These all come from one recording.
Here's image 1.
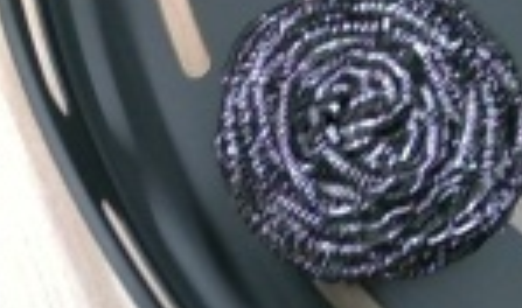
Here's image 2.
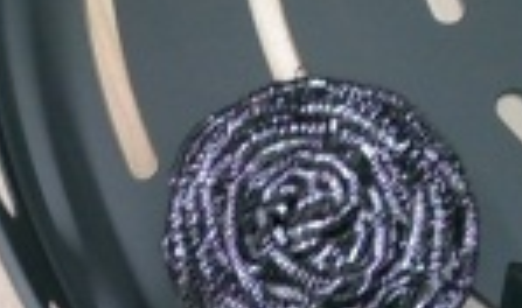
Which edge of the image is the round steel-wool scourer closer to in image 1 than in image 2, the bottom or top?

Top.

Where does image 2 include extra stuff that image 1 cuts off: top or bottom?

Top.

